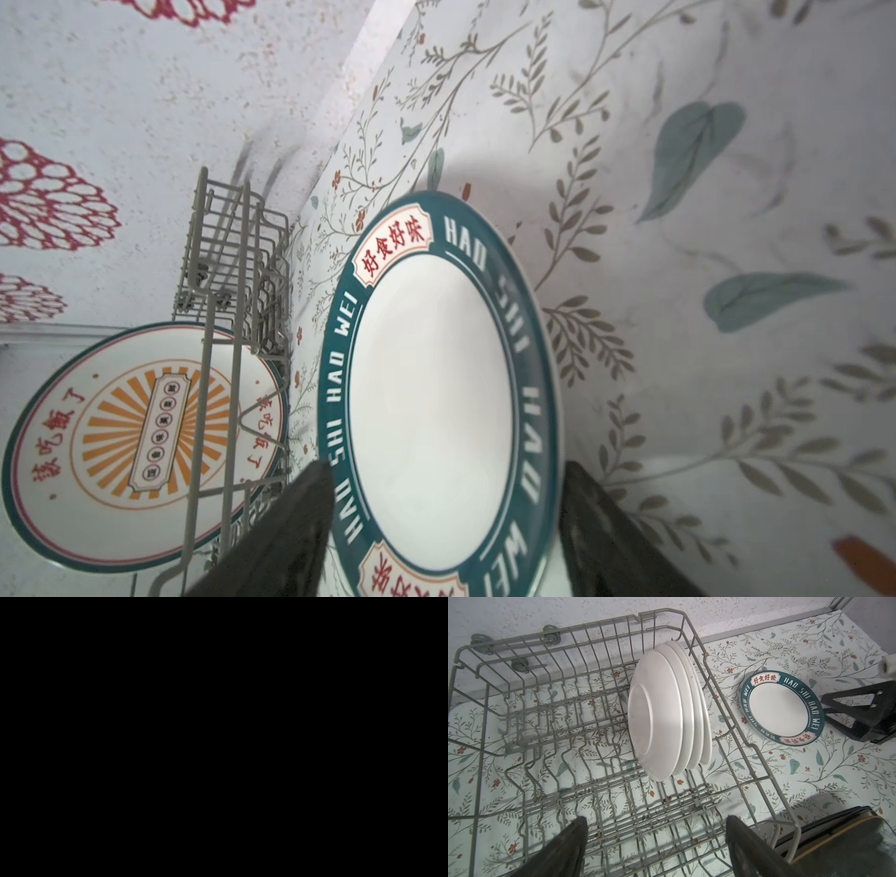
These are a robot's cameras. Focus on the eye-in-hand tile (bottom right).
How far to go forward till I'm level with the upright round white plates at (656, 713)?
The fingertips would draw even with the upright round white plates at (656, 713) after a forward move of 122 mm.
